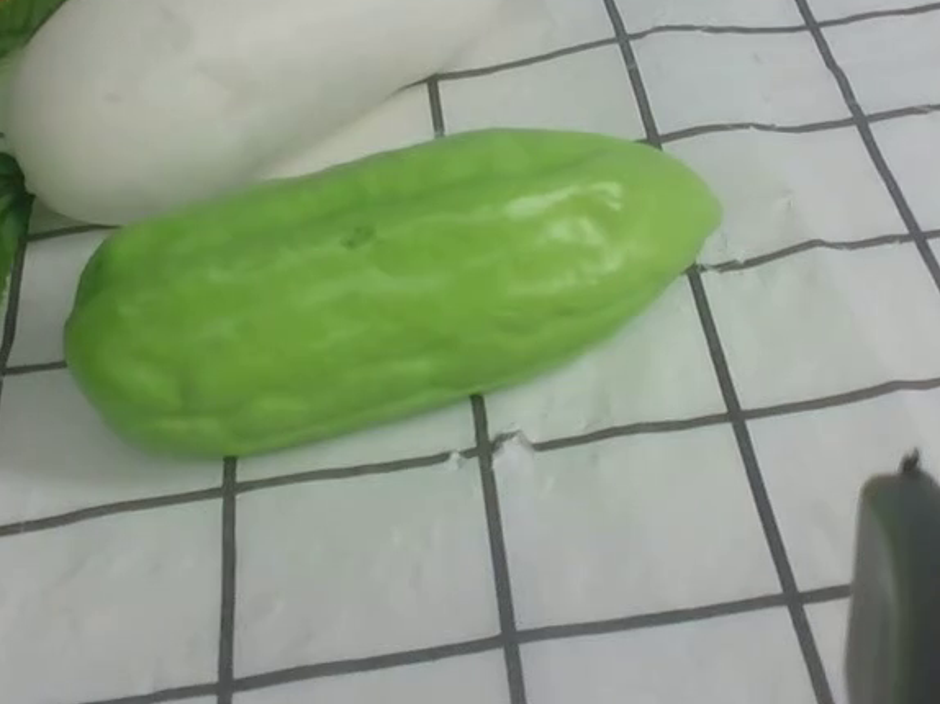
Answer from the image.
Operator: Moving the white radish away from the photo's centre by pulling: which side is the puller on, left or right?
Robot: left
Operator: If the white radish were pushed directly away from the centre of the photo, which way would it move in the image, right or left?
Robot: left
